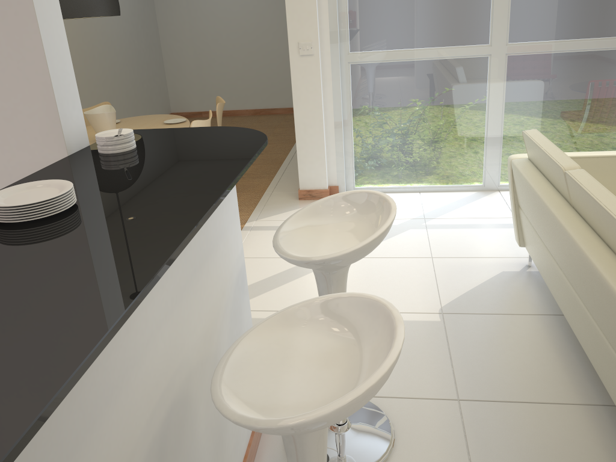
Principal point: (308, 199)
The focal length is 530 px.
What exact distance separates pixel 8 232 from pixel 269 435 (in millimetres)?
1423

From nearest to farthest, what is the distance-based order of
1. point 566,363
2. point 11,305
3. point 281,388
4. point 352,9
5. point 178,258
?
point 11,305, point 281,388, point 178,258, point 566,363, point 352,9

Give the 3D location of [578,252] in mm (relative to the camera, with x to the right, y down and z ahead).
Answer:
(1060, 207, 2087)

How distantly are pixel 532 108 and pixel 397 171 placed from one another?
124 cm

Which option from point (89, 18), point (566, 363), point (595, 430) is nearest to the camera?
point (595, 430)

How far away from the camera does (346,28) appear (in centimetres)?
448

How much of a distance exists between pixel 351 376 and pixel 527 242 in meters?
2.38

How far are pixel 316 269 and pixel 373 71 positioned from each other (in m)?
3.08

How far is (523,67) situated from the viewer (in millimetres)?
4414

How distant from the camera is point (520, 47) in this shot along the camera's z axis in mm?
4353

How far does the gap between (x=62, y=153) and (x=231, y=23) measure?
7.08 metres

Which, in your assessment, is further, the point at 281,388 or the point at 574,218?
the point at 574,218

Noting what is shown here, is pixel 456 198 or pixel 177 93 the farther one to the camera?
pixel 177 93

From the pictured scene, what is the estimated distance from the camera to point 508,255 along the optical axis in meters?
3.60

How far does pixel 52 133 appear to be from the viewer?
197 cm

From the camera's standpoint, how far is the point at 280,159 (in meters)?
6.28

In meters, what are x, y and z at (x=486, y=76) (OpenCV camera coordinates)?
(1.50, -1.04, 4.48)

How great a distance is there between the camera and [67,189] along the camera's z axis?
55.3 inches

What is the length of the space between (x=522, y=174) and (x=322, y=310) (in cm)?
195

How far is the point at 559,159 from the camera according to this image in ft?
8.21

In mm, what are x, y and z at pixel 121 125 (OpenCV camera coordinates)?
(-1785, -709, 5091)

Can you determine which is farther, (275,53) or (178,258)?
(275,53)

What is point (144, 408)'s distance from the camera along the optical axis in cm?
120
